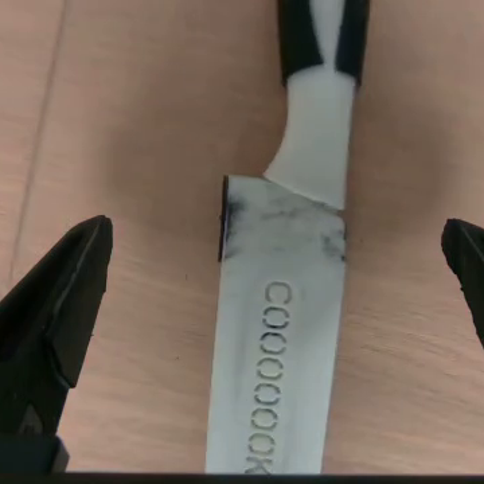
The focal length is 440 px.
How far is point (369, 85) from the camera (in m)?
0.179
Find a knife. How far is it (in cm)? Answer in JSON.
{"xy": [281, 221], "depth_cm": 16.7}
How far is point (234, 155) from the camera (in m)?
0.178
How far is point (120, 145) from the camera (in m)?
0.178
